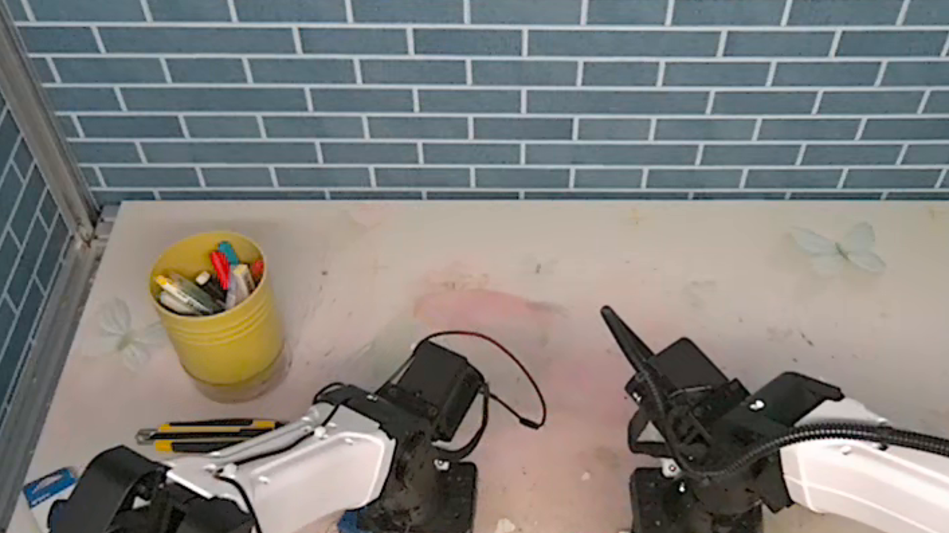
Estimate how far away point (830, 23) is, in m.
1.066
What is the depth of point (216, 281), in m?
1.010
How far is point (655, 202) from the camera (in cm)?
125.7
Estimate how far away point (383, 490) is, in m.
0.691
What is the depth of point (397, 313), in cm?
113.2
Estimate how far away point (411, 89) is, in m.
1.133
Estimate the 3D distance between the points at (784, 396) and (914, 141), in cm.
67.4
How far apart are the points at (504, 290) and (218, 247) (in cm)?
33.0
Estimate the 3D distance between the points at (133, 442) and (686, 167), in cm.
71.3
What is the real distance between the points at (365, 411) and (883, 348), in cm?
66.7
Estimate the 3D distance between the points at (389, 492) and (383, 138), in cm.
58.9
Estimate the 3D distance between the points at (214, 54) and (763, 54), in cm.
60.6
